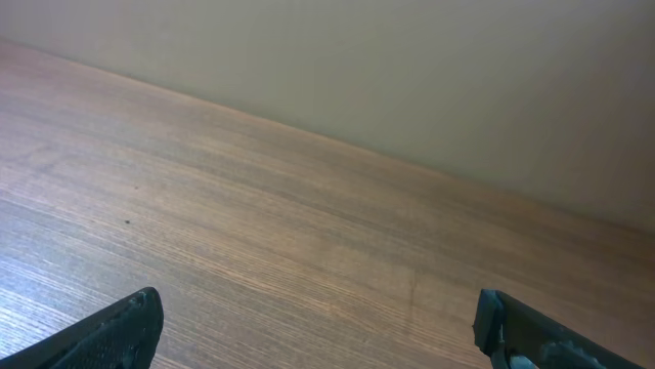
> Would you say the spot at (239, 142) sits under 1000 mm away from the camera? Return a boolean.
True
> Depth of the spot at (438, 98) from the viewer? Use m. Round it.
The camera is 0.57 m from the spot at (438, 98).
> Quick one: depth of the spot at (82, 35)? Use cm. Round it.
Somewhere near 67 cm.
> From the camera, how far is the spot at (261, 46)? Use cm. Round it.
Somewhere near 60 cm.
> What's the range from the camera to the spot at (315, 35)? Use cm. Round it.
Around 57 cm.
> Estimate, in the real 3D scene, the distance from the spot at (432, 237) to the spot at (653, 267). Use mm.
They're about 362 mm apart.
